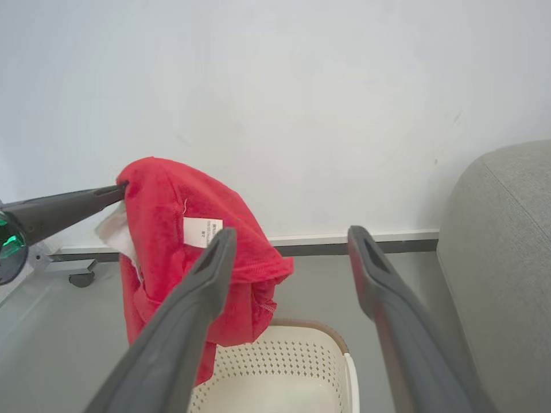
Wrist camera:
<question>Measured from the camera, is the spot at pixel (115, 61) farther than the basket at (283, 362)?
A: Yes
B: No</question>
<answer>A</answer>
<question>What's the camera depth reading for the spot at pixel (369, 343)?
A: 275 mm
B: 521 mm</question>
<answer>B</answer>
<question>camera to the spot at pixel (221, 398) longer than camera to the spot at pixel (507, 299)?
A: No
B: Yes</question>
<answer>B</answer>
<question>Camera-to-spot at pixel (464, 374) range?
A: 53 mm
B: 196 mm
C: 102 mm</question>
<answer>A</answer>
